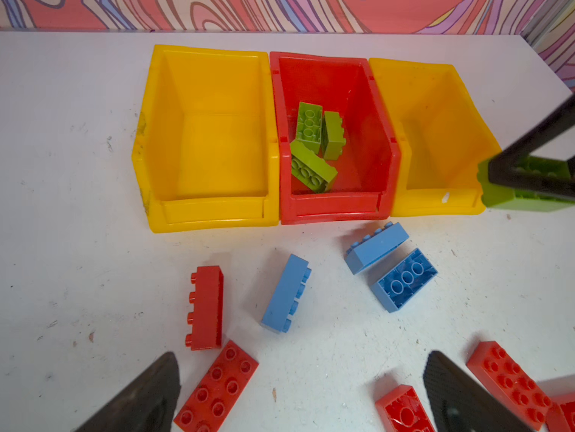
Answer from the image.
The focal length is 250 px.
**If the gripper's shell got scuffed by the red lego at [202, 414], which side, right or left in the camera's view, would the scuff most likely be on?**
Left.

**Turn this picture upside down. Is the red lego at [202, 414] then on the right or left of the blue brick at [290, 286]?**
Right.

